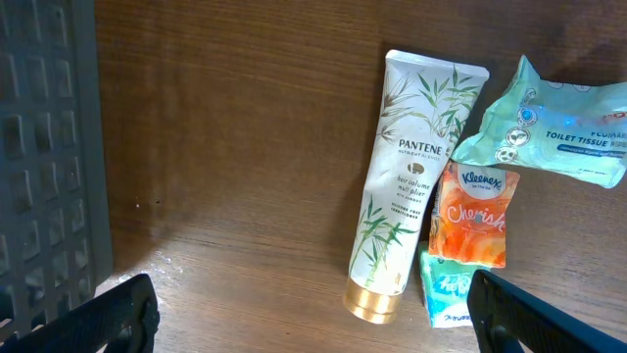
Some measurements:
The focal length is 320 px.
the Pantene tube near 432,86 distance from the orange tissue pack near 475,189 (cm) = 8.3
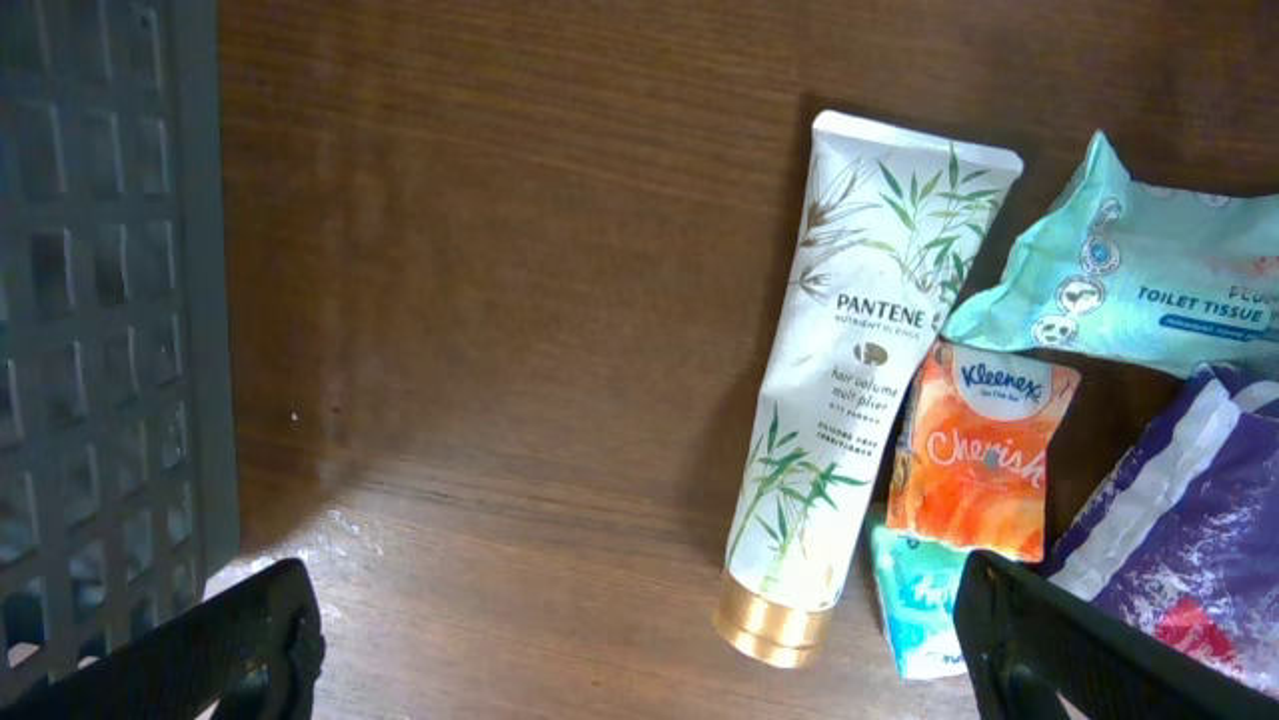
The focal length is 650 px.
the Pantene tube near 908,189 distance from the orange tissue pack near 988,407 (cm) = 8.5
